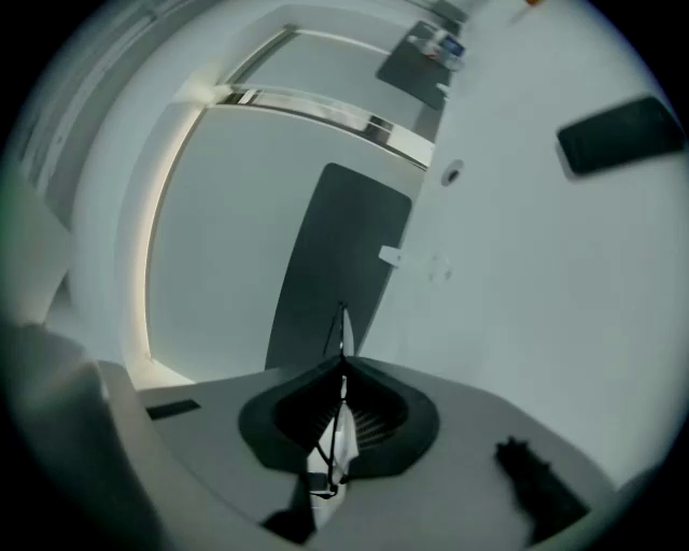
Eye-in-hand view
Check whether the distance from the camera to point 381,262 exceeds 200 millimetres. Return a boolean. true
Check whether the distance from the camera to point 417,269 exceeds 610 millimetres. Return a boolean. false
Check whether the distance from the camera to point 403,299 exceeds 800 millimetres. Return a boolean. false
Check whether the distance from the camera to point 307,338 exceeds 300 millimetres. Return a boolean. true
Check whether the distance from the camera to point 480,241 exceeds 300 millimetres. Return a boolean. false
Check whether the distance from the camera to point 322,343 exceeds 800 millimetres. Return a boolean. false
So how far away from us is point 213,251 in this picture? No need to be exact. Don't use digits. four hundred ninety-six millimetres
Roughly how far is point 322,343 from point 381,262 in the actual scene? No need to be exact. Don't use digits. two hundred sixty-two millimetres
